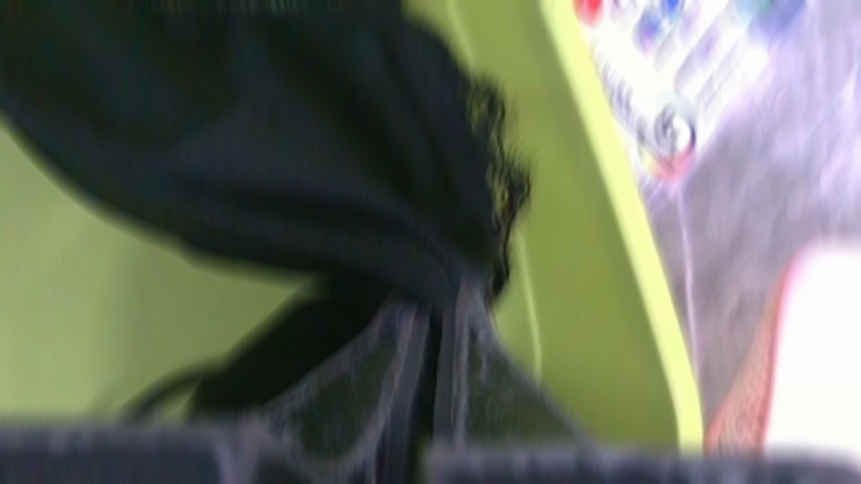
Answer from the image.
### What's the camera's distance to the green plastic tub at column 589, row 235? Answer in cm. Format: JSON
{"estimate_cm": 20.1}

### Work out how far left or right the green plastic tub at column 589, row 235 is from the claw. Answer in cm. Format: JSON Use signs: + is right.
{"right_cm": 3.5}

